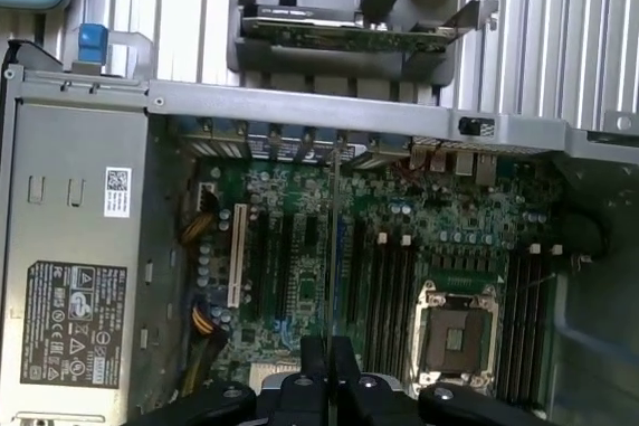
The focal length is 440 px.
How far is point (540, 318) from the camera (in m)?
0.392
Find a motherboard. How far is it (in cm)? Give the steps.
Location: (398, 256)
Edge pixels: (196, 271), (549, 271)
Apparent size = 549 - 196 = 353 px
Real size ≈ 31.2 cm
Depth = focal length · real size / apparent size = 440 · 31.2 / 353 = 38.9 cm
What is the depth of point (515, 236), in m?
0.392
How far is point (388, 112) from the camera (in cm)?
23.0
